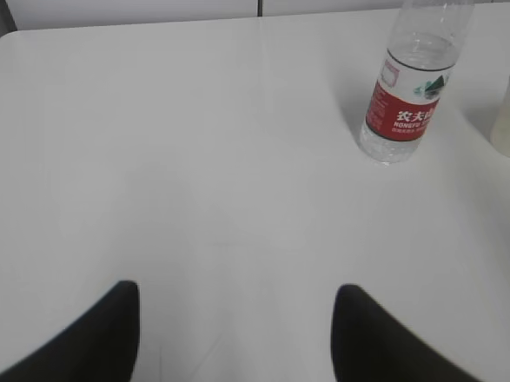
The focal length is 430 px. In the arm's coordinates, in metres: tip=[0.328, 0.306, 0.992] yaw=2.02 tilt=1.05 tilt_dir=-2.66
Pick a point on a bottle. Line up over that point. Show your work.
Bottle: at (406, 99)
Going straight down, the gripper lands: below the picture
Gap right in the picture ≈ 0.149 m
Gap up in the picture ≈ 0.266 m
Picture right, in the arm's axes = (cos(yaw), sin(yaw)) = (cos(2.02), sin(2.02)) = (-0.434, 0.901)
Picture up, in the arm's axes = (-sin(yaw), cos(yaw)) = (-0.901, -0.434)
Move = gap right * picture right + gap up * picture up = 0.149 * (-0.434, 0.901) + 0.266 * (-0.901, -0.434) = (-0.304, 0.019) m
Goal = tip + move = (0.328, 0.306) + (-0.304, 0.019) = (0.024, 0.325) m
Length of the move = sqrt((-0.304)^2 + 0.019^2) = 0.305 m
Already lined up (within 0.02 m)? 0.305 >= 0.02, so no
